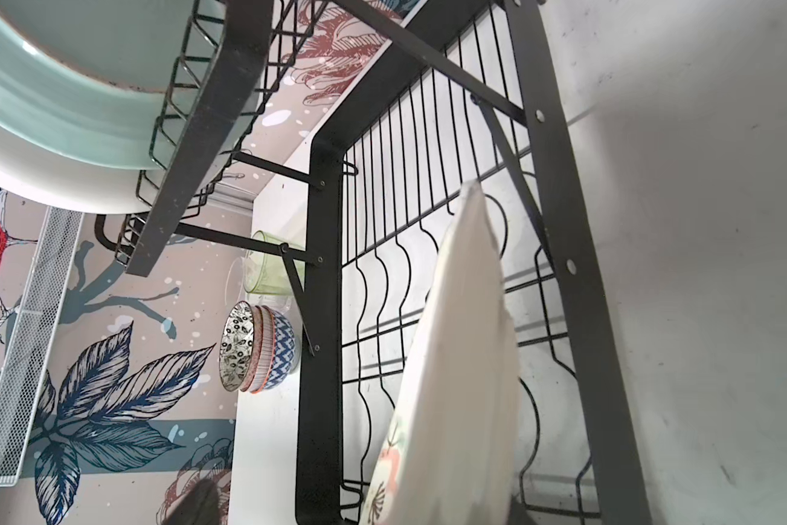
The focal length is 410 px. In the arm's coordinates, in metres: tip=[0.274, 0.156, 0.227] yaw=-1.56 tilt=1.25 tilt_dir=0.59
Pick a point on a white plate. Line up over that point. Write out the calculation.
White plate: at (49, 178)
Where the gripper would land: (718, 481)
Error right in the image ≈ -0.161 m
Error up in the image ≈ 0.151 m
Image right, in the arm's axes = (cos(yaw), sin(yaw)) = (cos(-1.56), sin(-1.56)) = (0.011, -1.000)
Image up, in the arm's axes = (-sin(yaw), cos(yaw)) = (1.000, 0.011)
Move = error right × image right + error up × image up = -0.161 × (0.011, -1.000) + 0.151 × (1.000, 0.011) = (0.149, 0.163) m
New position = tip + move = (0.274, 0.156) + (0.149, 0.163) = (0.423, 0.319) m
Distance to move = √(0.149² + 0.163²) = 0.221 m
Lined up before the move (within 0.02 m)? 0.221 ≥ 0.02, so no
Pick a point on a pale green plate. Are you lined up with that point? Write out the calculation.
Pale green plate: at (73, 30)
Where the gripper would land: (718, 481)
Error right in the image ≈ -0.124 m
Error up in the image ≈ 0.221 m
Image right, in the arm's axes = (cos(yaw), sin(yaw)) = (cos(-1.56), sin(-1.56)) = (0.011, -1.000)
Image up, in the arm's axes = (-sin(yaw), cos(yaw)) = (1.000, 0.011)
Move = error right × image right + error up × image up = -0.124 × (0.011, -1.000) + 0.221 × (1.000, 0.011) = (0.220, 0.126) m
New position = tip + move = (0.274, 0.156) + (0.220, 0.126) = (0.494, 0.282) m
Distance to move = √(0.220² + 0.126²) = 0.254 m
Lined up (within 0.02 m)? 0.254 ≥ 0.02, so no
